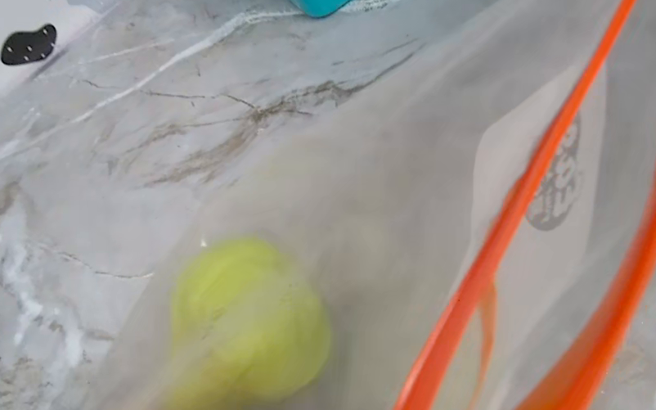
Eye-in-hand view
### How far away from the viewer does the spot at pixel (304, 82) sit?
14.8 inches

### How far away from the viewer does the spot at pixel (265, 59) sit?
15.8 inches

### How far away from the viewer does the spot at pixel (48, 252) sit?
14.2 inches

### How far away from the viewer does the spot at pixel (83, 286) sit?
13.2 inches

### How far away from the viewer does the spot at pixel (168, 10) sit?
18.5 inches

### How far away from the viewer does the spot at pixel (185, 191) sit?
14.0 inches

